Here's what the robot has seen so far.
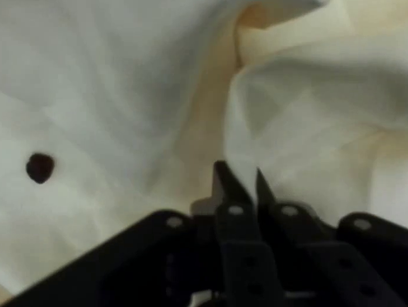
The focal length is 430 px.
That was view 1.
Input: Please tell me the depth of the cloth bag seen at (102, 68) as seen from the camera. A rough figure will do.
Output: 7 in
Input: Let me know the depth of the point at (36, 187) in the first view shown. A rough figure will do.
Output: 8 in
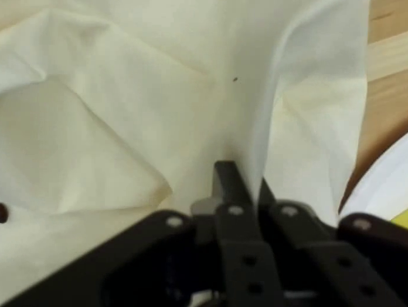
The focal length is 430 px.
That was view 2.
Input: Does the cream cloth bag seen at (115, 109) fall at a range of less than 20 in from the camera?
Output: Yes
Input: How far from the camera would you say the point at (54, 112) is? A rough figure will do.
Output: 9 in
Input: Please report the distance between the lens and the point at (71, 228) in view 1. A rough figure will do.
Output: 8 in
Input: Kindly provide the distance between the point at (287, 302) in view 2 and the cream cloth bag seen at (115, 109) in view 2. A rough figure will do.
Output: 6 in
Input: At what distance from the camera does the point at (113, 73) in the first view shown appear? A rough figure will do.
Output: 7 in
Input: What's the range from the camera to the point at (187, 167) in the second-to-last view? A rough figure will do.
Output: 8 in
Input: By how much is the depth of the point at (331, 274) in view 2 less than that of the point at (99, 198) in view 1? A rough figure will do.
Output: 5 in
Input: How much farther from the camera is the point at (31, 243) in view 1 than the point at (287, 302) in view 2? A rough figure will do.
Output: 5 in
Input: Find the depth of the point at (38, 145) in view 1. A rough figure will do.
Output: 8 in
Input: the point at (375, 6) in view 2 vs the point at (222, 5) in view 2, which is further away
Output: The point at (375, 6) in view 2
